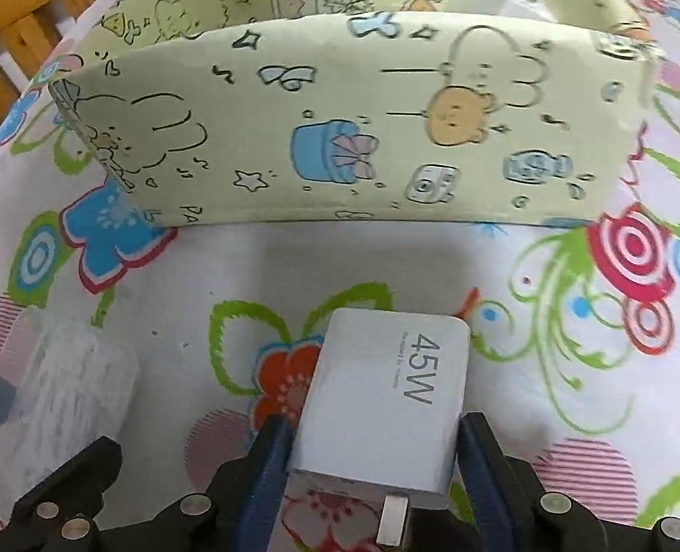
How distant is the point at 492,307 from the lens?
15.5 centimetres

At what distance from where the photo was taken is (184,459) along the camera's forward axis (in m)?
0.143

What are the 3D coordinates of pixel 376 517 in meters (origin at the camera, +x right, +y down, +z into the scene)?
(0.012, 0.084, 0.127)

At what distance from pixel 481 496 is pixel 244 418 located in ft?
0.320

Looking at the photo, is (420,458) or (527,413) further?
(527,413)

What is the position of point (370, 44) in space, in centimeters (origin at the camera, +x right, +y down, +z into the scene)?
(0.7, -5.9, 9.4)

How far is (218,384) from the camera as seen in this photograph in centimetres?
15.4

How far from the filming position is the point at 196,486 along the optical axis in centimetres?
13.8

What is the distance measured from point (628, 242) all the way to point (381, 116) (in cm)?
13.4

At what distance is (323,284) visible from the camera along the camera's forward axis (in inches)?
6.58

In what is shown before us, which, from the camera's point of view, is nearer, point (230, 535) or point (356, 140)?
point (230, 535)

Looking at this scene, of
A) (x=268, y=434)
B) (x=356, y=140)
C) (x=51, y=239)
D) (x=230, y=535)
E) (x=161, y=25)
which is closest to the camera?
(x=230, y=535)

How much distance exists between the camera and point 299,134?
0.126 metres

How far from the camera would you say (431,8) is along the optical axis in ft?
0.672

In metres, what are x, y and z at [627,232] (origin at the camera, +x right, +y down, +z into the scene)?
(0.136, -0.024, 0.164)

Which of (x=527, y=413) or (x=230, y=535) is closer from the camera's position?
(x=230, y=535)

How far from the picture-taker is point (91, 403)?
0.410ft

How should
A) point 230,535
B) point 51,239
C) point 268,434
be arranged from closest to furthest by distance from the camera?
point 230,535, point 268,434, point 51,239

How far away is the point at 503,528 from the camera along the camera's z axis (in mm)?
62

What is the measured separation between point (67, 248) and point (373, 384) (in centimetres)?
18.9

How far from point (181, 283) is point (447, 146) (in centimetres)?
12.3

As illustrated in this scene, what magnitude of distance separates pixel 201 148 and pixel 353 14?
0.225 feet

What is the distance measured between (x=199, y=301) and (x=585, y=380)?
16.1 cm
